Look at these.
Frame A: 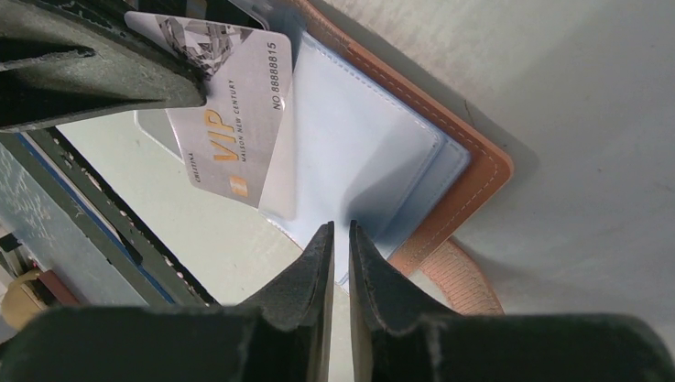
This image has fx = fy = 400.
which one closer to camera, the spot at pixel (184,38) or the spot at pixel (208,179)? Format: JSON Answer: {"answer": "spot at pixel (184,38)"}
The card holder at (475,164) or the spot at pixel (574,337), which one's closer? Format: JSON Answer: {"answer": "spot at pixel (574,337)"}
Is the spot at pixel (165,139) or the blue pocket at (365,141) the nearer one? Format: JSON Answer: {"answer": "blue pocket at (365,141)"}
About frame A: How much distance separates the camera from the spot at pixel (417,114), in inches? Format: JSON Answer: {"answer_in": 4.3}
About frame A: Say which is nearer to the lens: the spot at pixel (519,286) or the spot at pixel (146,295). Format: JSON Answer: {"answer": "spot at pixel (519,286)"}
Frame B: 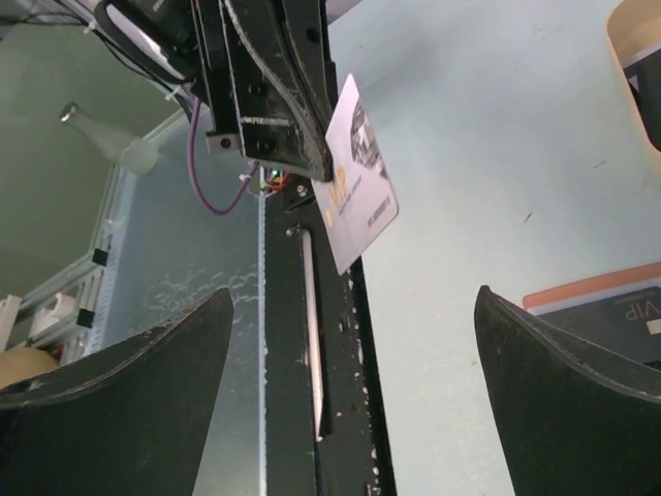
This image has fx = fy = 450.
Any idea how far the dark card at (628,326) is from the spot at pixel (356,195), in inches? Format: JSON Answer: {"answer_in": 9.2}
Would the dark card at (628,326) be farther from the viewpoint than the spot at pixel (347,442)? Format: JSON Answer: {"answer": false}
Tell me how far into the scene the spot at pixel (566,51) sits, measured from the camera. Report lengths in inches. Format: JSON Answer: {"answer_in": 16.8}
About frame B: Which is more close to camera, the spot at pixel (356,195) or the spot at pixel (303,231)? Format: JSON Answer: {"answer": "spot at pixel (356,195)"}
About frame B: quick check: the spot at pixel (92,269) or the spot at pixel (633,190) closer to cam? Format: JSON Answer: {"answer": "spot at pixel (633,190)"}
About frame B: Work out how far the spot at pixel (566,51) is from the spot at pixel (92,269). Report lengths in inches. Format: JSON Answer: {"answer_in": 32.0}
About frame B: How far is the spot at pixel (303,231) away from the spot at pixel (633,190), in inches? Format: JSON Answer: {"answer_in": 13.4}
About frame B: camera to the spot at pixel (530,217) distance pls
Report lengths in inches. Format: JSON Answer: {"answer_in": 14.8}
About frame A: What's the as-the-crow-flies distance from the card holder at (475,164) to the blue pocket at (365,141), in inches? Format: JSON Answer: {"answer_in": 1.3}
